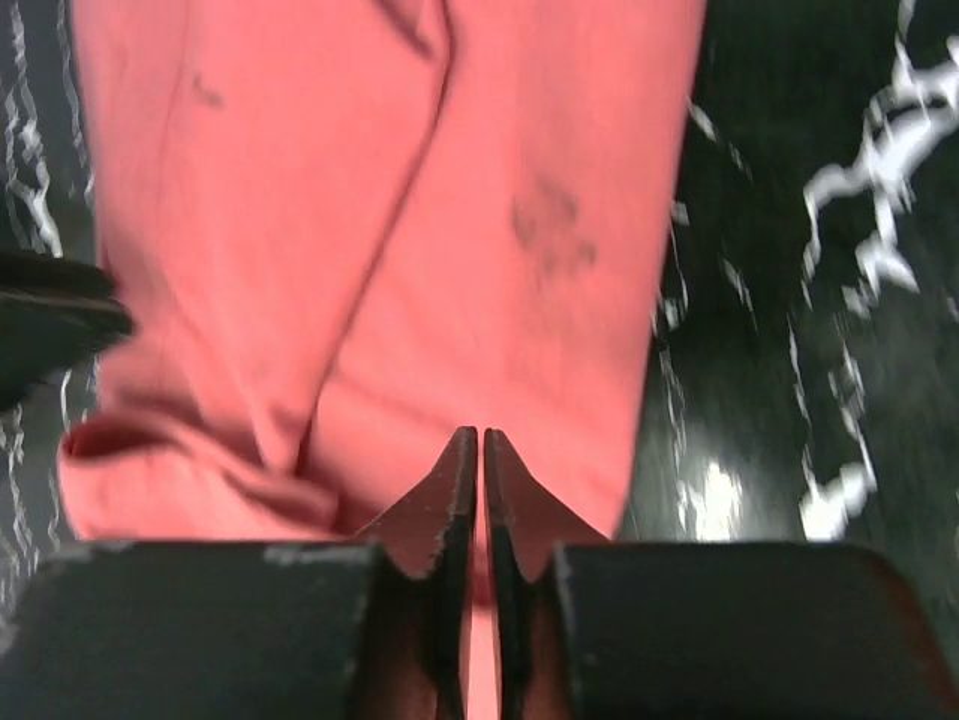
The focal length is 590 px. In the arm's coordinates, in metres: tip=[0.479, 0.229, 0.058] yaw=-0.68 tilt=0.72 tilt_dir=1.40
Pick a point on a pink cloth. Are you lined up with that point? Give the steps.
Pink cloth: at (384, 213)
Going straight down, the gripper lands at: (529, 398)
Error right in the image ≈ -0.044 m
Error up in the image ≈ 0.057 m
Image right, in the arm's axes = (cos(yaw), sin(yaw)) = (cos(-0.68), sin(-0.68)) = (0.778, -0.629)
Image up, in the arm's axes = (-sin(yaw), cos(yaw)) = (0.629, 0.778)
Move = error right × image right + error up × image up = -0.044 × (0.778, -0.629) + 0.057 × (0.629, 0.778) = (0.002, 0.072) m
New position = tip + move = (0.479, 0.229) + (0.002, 0.072) = (0.481, 0.301) m
Distance to move = √(0.002² + 0.072²) = 0.072 m
Lined up (within 0.02 m)? 0.072 ≥ 0.02, so no
